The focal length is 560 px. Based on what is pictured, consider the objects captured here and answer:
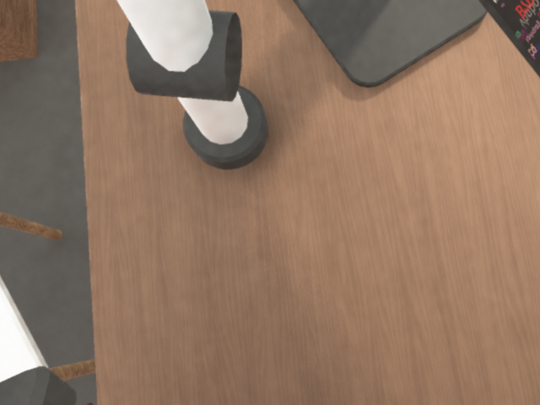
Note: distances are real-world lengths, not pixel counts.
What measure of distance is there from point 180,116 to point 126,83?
0.069 metres

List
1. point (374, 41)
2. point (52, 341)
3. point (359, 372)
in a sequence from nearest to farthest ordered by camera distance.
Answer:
point (359, 372), point (374, 41), point (52, 341)

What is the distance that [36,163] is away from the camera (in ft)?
5.187

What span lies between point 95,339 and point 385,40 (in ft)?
1.339

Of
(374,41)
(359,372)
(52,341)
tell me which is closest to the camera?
(359,372)

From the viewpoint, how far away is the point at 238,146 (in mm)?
527

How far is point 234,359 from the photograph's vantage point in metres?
0.524

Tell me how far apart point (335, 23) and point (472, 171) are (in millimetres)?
205

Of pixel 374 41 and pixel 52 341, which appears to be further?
pixel 52 341

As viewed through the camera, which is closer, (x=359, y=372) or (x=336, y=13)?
(x=359, y=372)

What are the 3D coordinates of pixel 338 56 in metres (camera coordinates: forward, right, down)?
(0.560, 0.070, -0.148)

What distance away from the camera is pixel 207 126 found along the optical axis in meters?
0.478

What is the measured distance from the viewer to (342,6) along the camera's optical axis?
1.871 feet

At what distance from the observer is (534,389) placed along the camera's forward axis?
493mm

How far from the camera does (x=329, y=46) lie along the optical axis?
1.851 ft

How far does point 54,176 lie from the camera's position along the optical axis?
61.76 inches

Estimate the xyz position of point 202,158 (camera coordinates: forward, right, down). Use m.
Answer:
(0.537, -0.064, -0.042)

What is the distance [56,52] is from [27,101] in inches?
6.41

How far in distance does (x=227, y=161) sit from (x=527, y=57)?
0.272 meters

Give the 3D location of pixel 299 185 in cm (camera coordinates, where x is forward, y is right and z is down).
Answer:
(55.0, 2.9, -1.7)

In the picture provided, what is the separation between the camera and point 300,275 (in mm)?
533

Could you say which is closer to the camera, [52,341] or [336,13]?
[336,13]

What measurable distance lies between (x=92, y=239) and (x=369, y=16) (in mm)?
357
